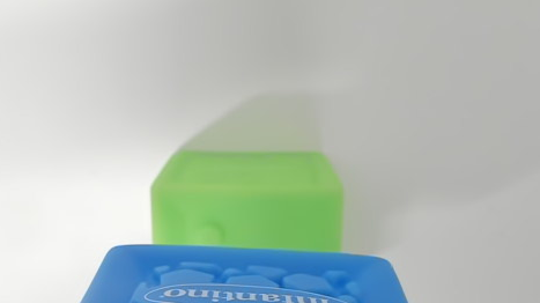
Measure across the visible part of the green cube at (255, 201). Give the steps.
Physical size ≈ 5.3 cm
Endpoints: (151, 200), (342, 202)
Size in pixels = √((342 − 151)² + (202 − 200)²) = 191 px
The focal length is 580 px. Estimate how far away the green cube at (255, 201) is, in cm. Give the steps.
Distance from the camera = focal length × physical size ÷ size in pixels = 580 × 5.3 ÷ 191 = 16.1 cm
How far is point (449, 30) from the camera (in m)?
0.20
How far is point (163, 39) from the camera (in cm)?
19.9
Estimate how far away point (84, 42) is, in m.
0.20
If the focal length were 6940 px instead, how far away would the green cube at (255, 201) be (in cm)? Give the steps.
Distance from the camera = focal length × physical size ÷ size in pixels = 6940 × 5.3 ÷ 191 = 192.6 cm
